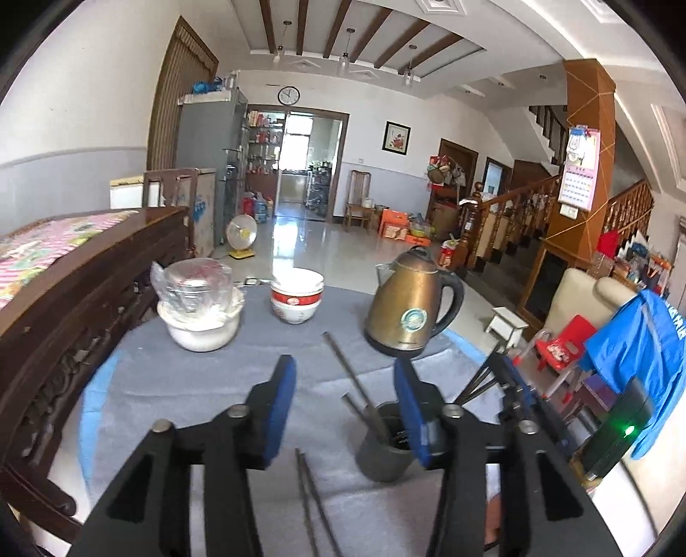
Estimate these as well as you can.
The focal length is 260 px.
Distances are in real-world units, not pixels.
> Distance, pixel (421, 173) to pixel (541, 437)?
492.4 centimeters
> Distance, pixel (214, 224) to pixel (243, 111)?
151.9 centimeters
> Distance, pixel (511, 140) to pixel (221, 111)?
505.6 centimeters
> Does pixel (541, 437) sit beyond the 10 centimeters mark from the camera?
No
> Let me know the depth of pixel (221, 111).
197.7 centimeters
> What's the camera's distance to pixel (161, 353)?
42.3 centimeters
